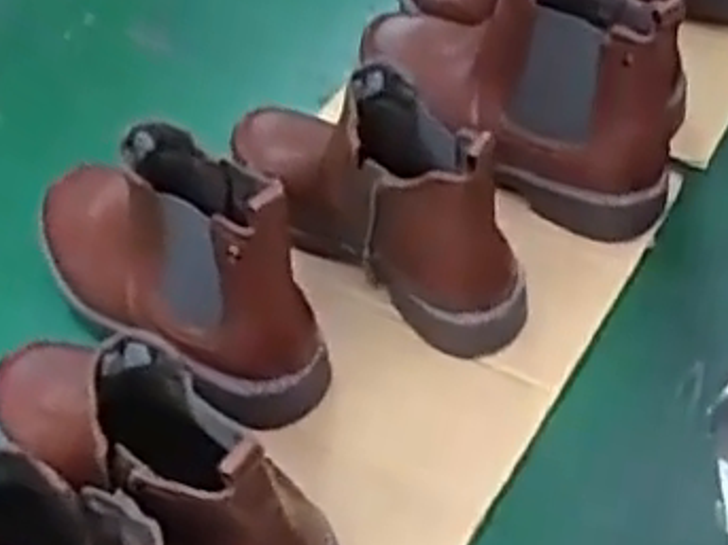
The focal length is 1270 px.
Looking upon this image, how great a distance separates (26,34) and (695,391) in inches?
23.46

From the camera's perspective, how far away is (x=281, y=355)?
0.729m

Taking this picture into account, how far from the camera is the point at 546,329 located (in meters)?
0.786

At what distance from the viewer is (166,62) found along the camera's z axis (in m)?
1.067

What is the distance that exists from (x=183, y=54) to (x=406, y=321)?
0.399 m

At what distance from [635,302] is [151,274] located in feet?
1.007

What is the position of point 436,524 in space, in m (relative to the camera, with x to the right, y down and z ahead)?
(0.041, 0.141, 0.711)

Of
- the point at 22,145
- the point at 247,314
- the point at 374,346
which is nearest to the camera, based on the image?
the point at 247,314

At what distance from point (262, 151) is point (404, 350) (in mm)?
174

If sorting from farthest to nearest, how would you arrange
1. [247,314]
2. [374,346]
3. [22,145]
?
[22,145], [374,346], [247,314]

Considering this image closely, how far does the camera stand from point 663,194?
810 mm

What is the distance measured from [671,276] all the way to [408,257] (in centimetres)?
20.4

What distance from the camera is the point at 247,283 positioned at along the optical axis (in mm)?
698

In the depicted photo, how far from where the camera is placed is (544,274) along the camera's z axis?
0.806 meters

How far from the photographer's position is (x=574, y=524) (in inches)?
28.08

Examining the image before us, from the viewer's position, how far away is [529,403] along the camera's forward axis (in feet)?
2.470

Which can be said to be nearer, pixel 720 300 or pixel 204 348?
pixel 204 348

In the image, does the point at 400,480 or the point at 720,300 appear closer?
the point at 400,480

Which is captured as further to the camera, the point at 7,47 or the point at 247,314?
the point at 7,47

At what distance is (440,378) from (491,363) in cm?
3.2

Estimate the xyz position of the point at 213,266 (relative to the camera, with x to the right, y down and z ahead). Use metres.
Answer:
(-0.081, -0.003, 0.695)

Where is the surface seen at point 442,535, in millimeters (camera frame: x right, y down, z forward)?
(44, 146, 704)

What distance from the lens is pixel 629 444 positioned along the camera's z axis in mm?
746
